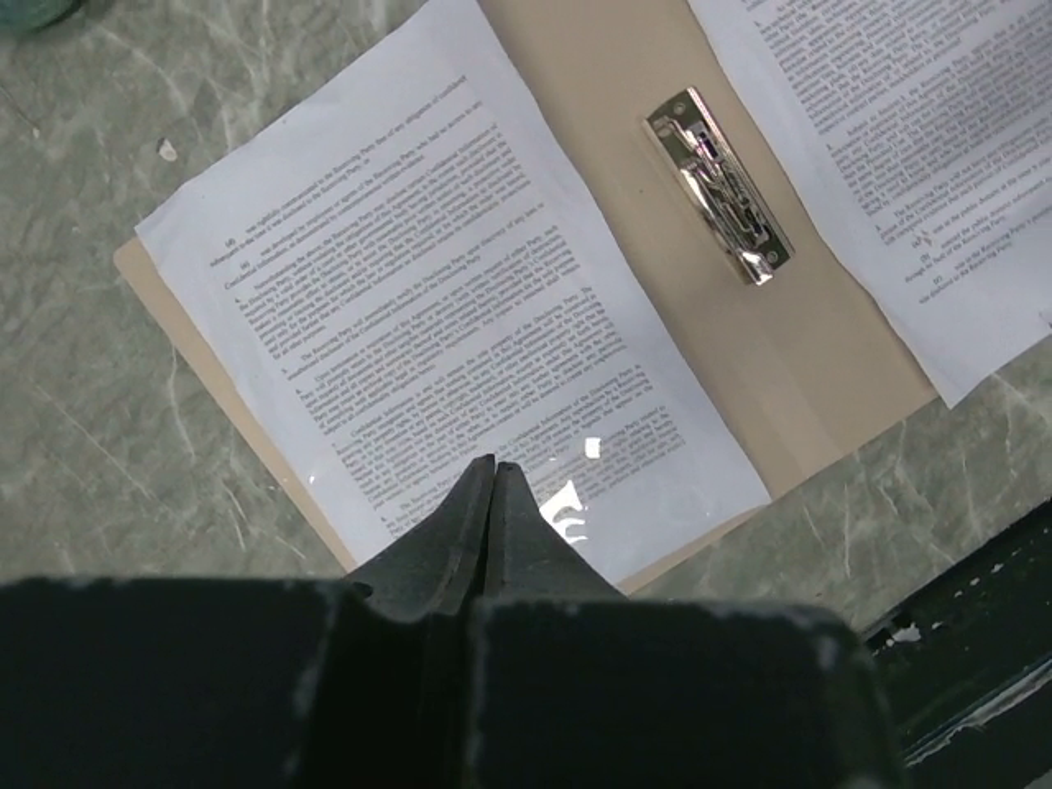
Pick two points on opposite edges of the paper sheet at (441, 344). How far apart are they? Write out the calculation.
Actual size ≈ 20.5 cm
Edge pixels: (276, 444), (613, 242)
Apparent size = √((613 − 276)² + (444 − 242)²) = 393 px
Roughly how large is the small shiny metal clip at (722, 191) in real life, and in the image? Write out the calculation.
Actual size ≈ 10.0 cm
Edge pixels: (668, 102), (772, 273)
Apparent size = √((772 − 668)² + (273 − 102)²) = 200 px
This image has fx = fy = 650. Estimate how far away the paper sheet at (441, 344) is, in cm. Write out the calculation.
Depth = focal length × actual size / apparent size = 650 × 20.5 / 393 = 33.9 cm
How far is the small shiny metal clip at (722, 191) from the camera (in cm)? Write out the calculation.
Depth = focal length × actual size / apparent size = 650 × 10.0 / 200 = 32.5 cm
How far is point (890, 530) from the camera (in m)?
0.347
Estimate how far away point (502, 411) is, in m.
0.338
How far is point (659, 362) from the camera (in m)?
0.333
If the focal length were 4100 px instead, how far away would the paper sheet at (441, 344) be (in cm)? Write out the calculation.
Depth = focal length × actual size / apparent size = 4100 × 20.5 / 393 = 213.9 cm
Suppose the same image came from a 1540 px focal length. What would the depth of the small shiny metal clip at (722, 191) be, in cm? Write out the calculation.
Depth = focal length × actual size / apparent size = 1540 × 10.0 / 200 = 77.0 cm
